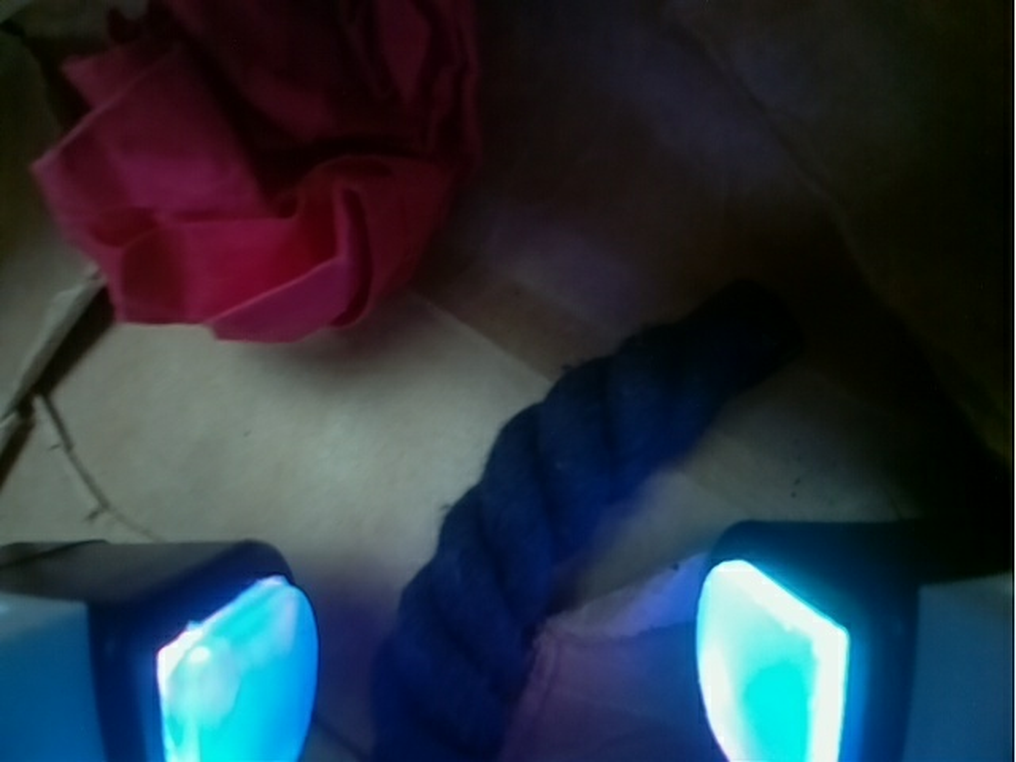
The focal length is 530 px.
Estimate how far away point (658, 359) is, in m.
0.071
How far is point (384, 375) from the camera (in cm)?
8.7
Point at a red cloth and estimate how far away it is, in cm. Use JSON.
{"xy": [272, 177], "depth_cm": 5.7}
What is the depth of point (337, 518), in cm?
8.5
